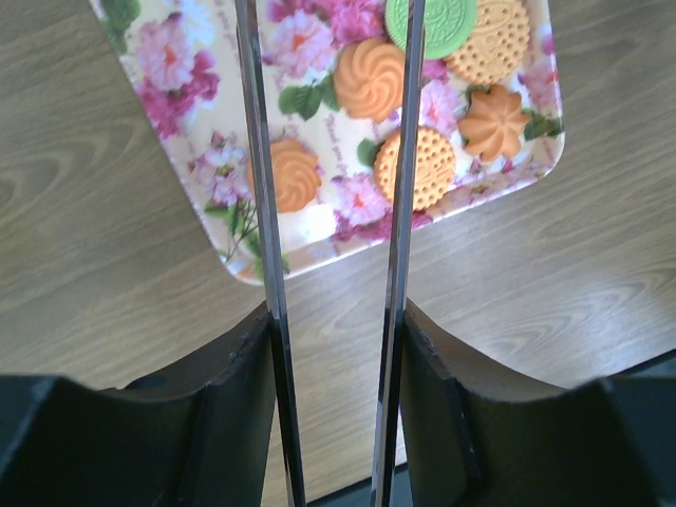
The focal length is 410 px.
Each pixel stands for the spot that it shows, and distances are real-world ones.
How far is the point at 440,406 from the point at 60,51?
0.241 metres

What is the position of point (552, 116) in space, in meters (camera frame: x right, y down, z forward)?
(0.123, -0.082, 0.239)

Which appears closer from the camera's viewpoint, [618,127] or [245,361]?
[245,361]

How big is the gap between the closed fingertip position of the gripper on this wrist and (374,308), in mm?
134

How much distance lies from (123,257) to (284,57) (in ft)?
0.482

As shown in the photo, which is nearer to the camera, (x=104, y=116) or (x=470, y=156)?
(x=104, y=116)

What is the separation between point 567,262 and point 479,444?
0.903ft

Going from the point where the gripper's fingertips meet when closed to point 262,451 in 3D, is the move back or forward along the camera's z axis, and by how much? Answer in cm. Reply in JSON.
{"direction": "back", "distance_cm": 3.8}

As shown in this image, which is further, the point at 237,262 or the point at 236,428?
the point at 237,262

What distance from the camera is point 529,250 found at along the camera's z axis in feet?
0.929

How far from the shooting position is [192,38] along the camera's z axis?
0.678 ft

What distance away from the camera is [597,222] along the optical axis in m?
0.284

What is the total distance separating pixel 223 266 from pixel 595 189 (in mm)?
250

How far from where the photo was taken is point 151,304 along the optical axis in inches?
10.03

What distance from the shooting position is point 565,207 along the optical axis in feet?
0.906

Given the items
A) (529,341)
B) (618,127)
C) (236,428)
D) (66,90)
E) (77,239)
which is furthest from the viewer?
(529,341)

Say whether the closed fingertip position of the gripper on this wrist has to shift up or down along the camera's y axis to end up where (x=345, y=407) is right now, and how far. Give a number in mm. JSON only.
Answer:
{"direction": "down", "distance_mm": 93}

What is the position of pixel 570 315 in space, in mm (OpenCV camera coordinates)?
(172, 44, 307)

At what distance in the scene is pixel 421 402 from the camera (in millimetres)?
95

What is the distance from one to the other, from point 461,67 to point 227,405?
0.691 feet

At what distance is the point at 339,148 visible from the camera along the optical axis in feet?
0.774

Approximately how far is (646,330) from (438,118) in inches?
9.76

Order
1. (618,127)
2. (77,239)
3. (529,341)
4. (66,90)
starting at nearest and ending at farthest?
(66,90), (77,239), (618,127), (529,341)

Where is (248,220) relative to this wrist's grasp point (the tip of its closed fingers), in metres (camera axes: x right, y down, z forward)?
(-0.053, -0.039, 0.093)

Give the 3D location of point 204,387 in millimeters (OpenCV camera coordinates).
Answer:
(-24, 23, 71)

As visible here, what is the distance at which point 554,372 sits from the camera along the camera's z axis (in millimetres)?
324

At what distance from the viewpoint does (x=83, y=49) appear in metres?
0.205
